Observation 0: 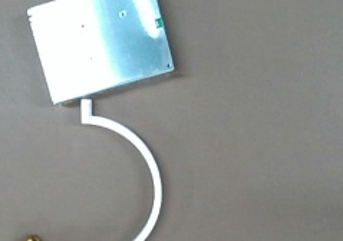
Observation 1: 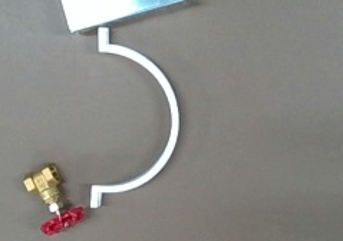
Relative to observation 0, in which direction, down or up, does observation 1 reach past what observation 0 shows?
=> Down
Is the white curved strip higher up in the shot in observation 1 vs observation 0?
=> Yes
